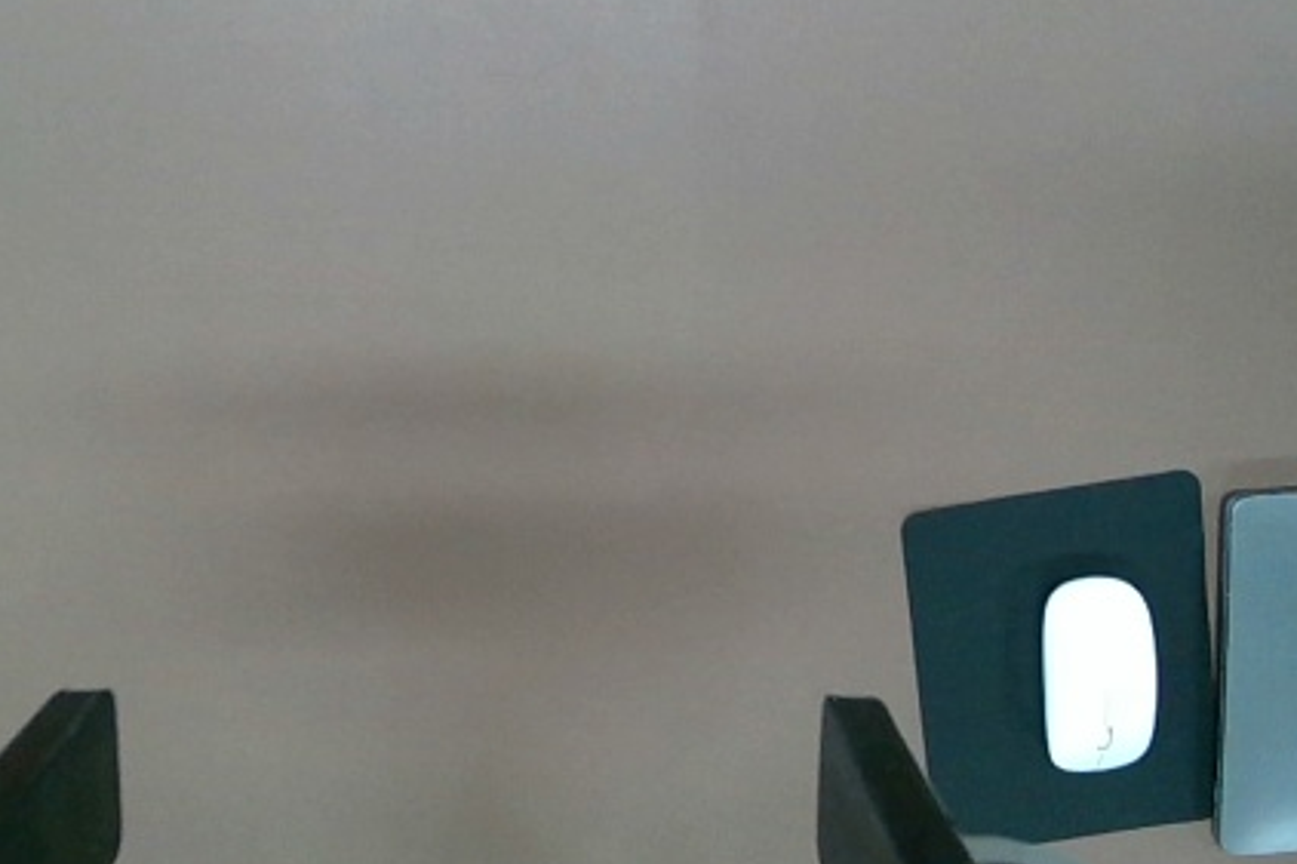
[request] Any idea how wide the mouse at (1101, 656) is (cm)? Round it. Just the number.
[reply] 6
[request] i need the depth for the mouse at (1101, 656)
Answer in cm. Round it. Just the number.
[reply] 63
